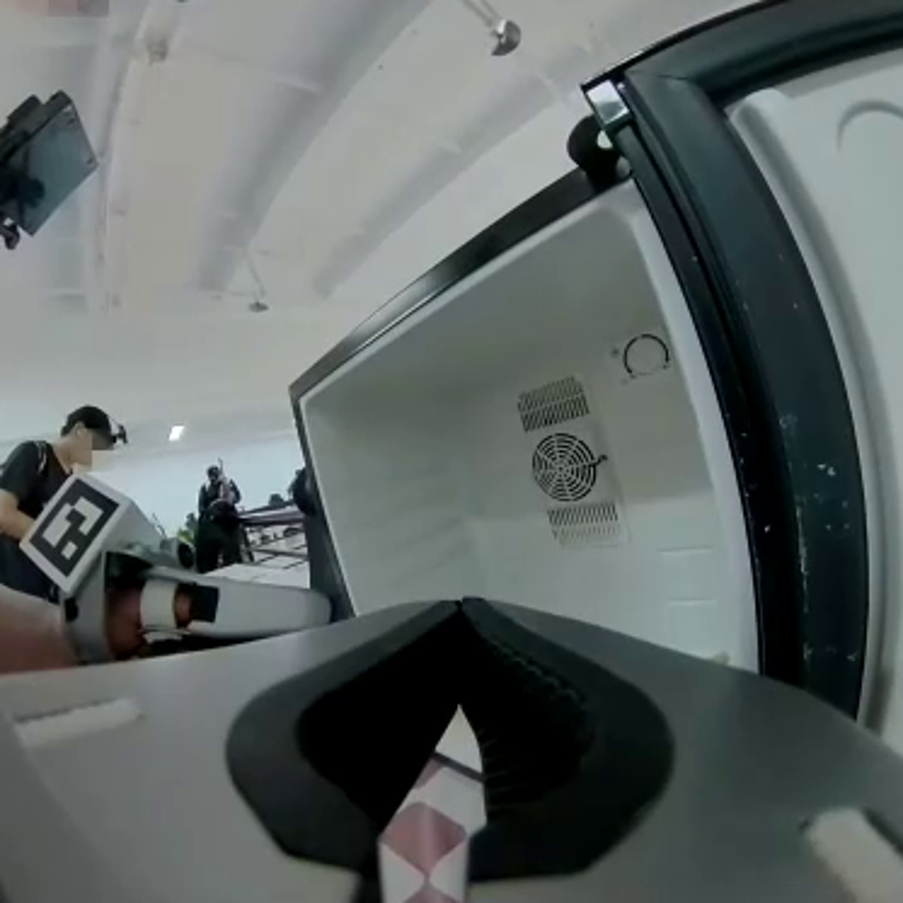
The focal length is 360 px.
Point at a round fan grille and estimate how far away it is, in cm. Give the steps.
Pixel: (565, 466)
Endpoints: (566, 434), (566, 499)
Apparent size = 499 - 434 = 65 px
Physical size: about 8.2 cm
Depth = focal length * physical size / apparent size = 360 * 8.2 / 65 = 45.4 cm
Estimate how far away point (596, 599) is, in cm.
42.8
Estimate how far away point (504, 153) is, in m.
3.12
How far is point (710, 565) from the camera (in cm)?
33.4
